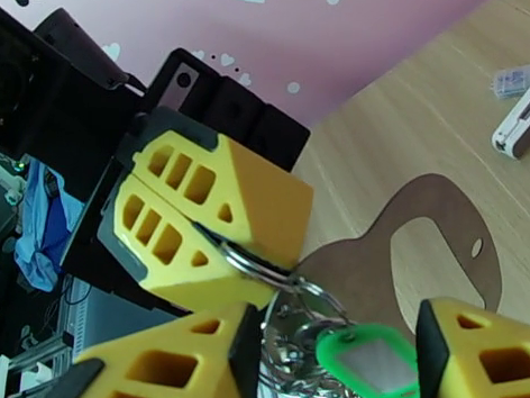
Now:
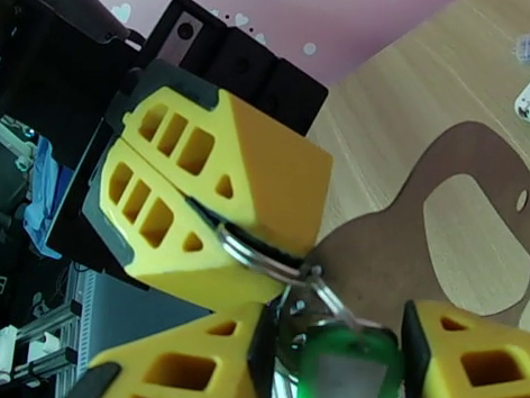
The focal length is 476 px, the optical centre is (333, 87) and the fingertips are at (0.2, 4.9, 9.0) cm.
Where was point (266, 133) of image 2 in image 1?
[259, 170]
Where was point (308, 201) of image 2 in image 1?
[294, 224]
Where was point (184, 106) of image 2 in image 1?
[188, 147]
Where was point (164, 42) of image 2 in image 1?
[165, 89]
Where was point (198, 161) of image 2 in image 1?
[202, 193]
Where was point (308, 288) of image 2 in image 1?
[294, 294]
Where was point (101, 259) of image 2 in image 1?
[111, 280]
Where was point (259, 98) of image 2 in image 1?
[250, 139]
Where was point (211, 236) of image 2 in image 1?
[215, 253]
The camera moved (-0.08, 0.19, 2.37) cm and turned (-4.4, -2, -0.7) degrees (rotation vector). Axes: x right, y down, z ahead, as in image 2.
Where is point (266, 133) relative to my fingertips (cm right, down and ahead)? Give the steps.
Match in image 1: (259, 170)
Lens distortion: small, but the parallax is too slight for a reliable depth
Depth by eye ~ 10.7 cm
Right of the camera = (x - centre x) * depth / focal length = (266 - 333) * 10.7 / 476 = -1.5 cm
Down from the camera = (y - centre y) * depth / focal length = (133 - 87) * 10.7 / 476 = 1.0 cm
Offset = (right, down, depth) - fingertips = (-1.5, 1.0, 10.7) - (0.2, 4.9, 9.0) = (-1.7, -3.9, 1.7) cm
Between the fingers? no
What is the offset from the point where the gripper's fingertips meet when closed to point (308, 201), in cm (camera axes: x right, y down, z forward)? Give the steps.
Match in image 1: (294, 224)
Lens distortion: small, but the parallax is too slight for a reliable depth
Depth by eye ~ 10.0 cm
Right of the camera = (x - centre x) * depth / focal length = (308 - 333) * 10.0 / 476 = -0.5 cm
Down from the camera = (y - centre y) * depth / focal length = (201 - 87) * 10.0 / 476 = 2.4 cm
Offset = (right, down, depth) - fingertips = (-0.5, 2.4, 10.0) - (0.2, 4.9, 9.0) = (-0.7, -2.5, 1.0) cm
Between the fingers? no
